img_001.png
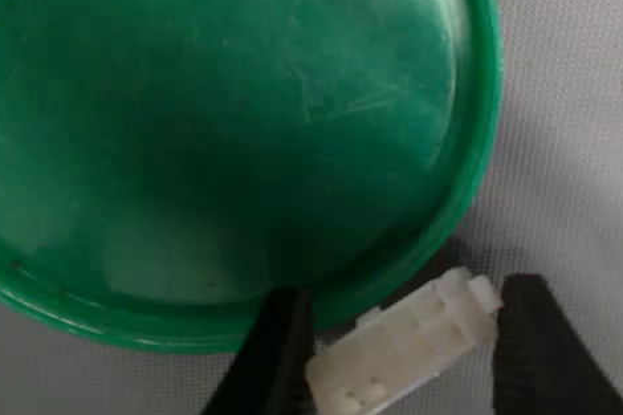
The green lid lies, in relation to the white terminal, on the left side of it in the image.
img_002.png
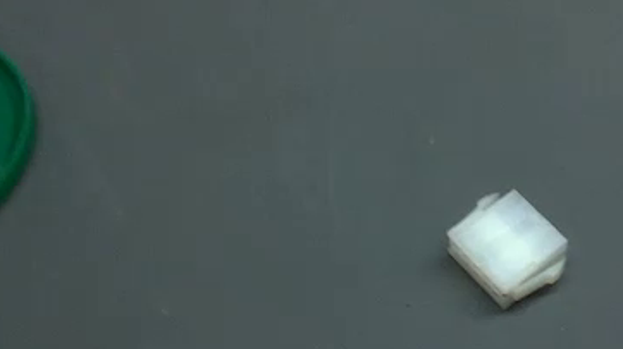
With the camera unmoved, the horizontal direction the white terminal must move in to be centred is left.
